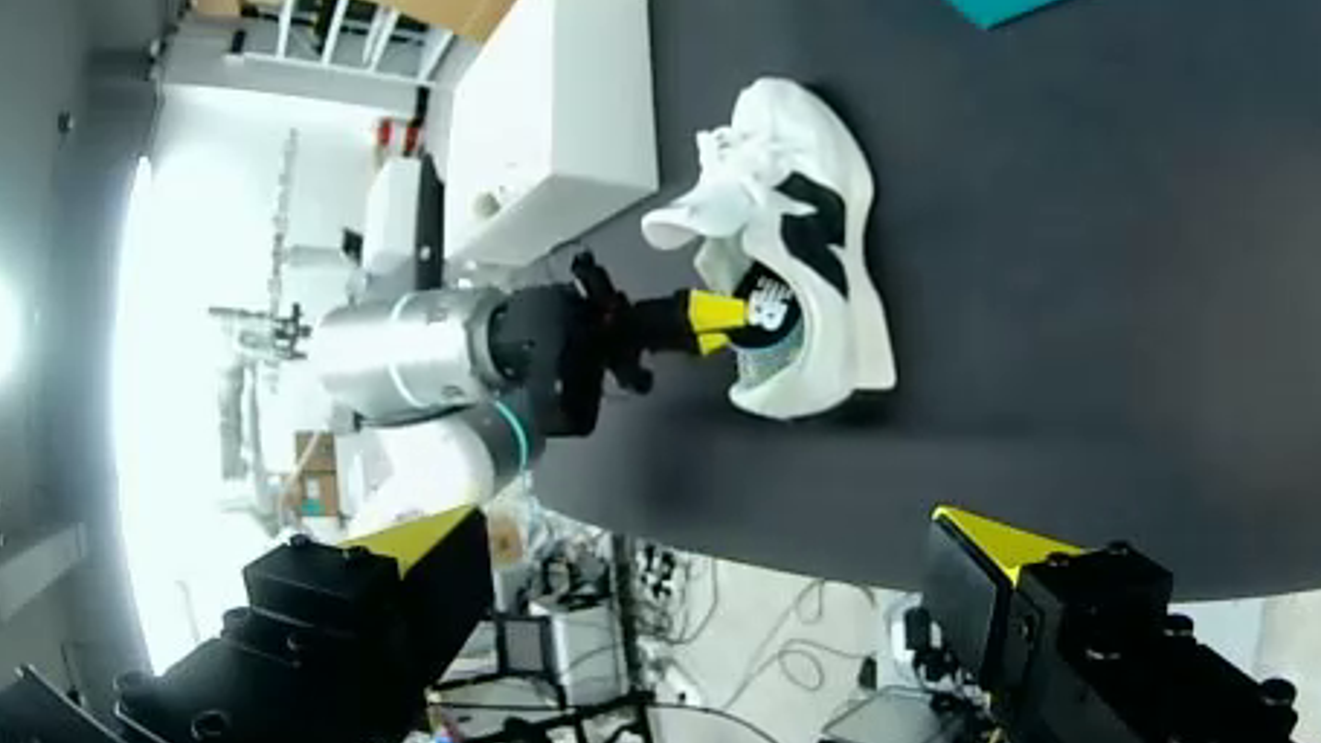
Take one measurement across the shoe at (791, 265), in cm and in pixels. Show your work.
True size ~ 23.1 cm
Opposite edges: (720, 129), (858, 391)
Apparent size = sqrt((858 - 720)**2 + (391 - 129)**2) = 296 px
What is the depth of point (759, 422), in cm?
55.9
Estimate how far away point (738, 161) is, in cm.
45.4
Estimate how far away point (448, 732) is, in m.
1.504
